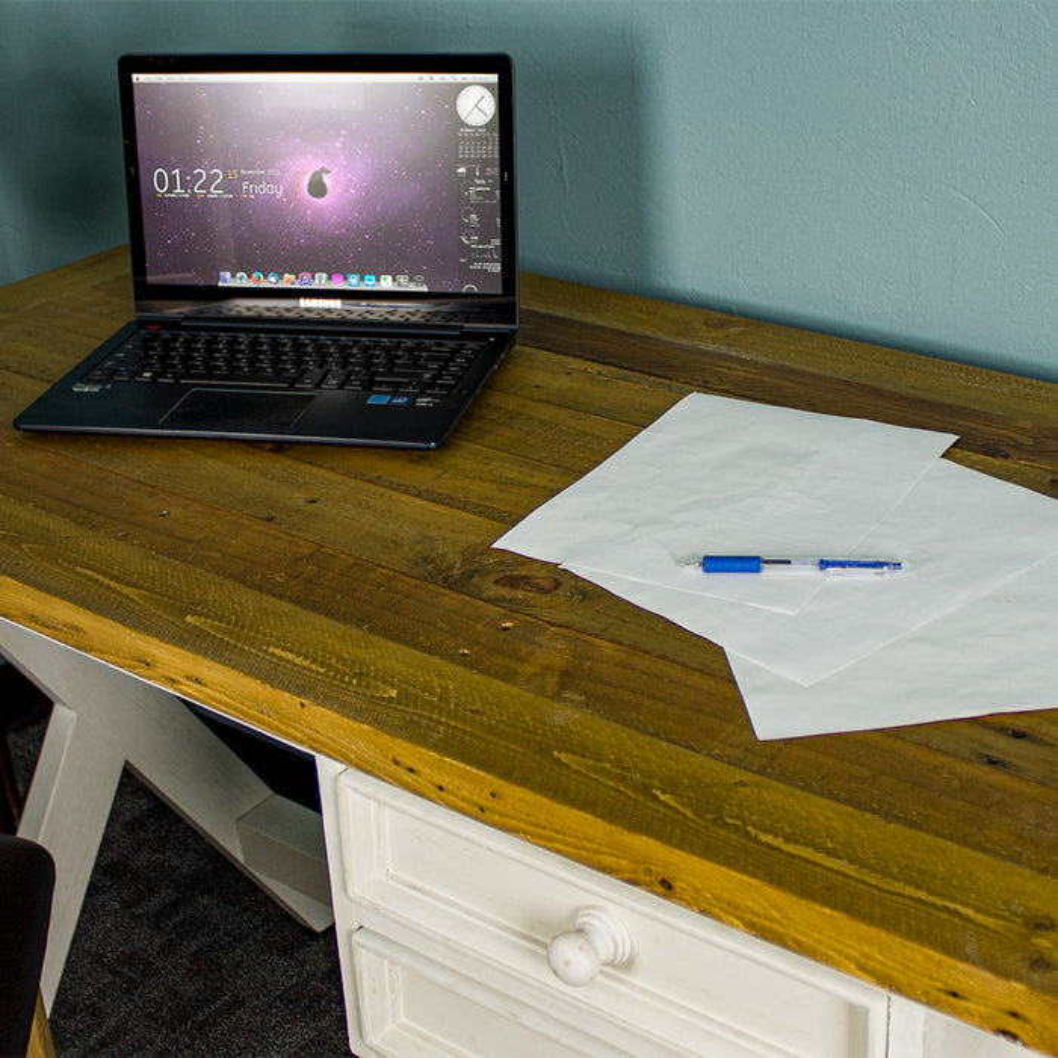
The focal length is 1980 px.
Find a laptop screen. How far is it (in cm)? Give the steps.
Location: (319, 174)
Edge pixels: (129, 168), (513, 183)
Size in pixels = √((513 - 129)² + (183 - 168)²) = 384 px
Real size ≈ 31.0 cm
Depth = focal length × real size / size in pixels = 1980 × 31.0 / 384 = 159.8 cm
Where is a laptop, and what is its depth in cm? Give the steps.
Location: (306, 250)
Edge pixels: (20, 426), (510, 105)
Size in pixels = √((510 - 20)² + (426 - 105)²) = 586 px
Real size ≈ 47.1 cm
Depth = focal length × real size / size in pixels = 1980 × 47.1 / 586 = 159.1 cm
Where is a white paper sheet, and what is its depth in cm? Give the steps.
Location: (730, 498)
Edge pixels: (499, 543), (952, 439)
Size in pixels = √((952 - 499)² + (543 - 439)²) = 465 px
Real size ≈ 32.7 cm
Depth = focal length × real size / size in pixels = 1980 × 32.7 / 465 = 139.2 cm
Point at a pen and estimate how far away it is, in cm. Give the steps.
Location: (798, 566)
Edge pixels: (688, 563), (903, 567)
Size in pixels = √((903 - 688)² + (567 - 563)²) = 215 px
Real size ≈ 14.0 cm
Depth = focal length × real size / size in pixels = 1980 × 14.0 / 215 = 128.9 cm
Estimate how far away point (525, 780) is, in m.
1.16
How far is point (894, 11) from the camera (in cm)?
151.4
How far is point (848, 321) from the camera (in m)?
1.65
